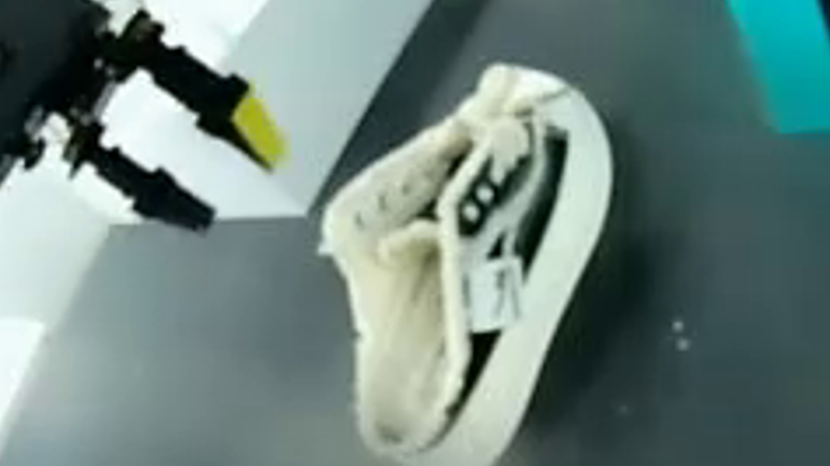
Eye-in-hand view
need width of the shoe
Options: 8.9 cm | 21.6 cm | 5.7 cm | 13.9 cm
13.9 cm
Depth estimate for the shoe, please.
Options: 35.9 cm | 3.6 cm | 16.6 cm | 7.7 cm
35.9 cm
